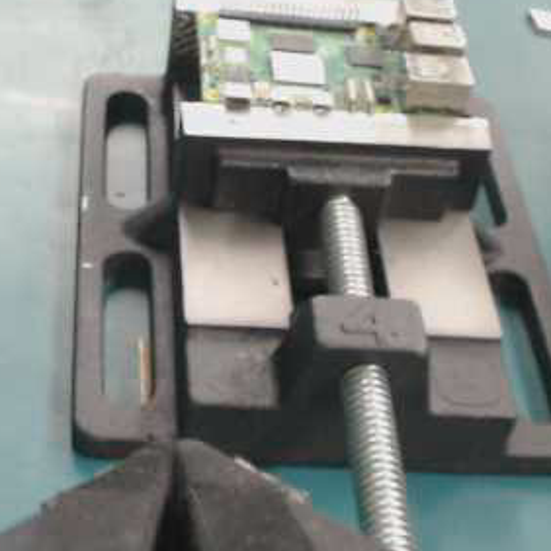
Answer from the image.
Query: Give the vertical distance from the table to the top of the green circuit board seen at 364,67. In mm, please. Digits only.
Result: 61
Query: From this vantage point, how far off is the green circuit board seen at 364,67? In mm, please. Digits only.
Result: 433
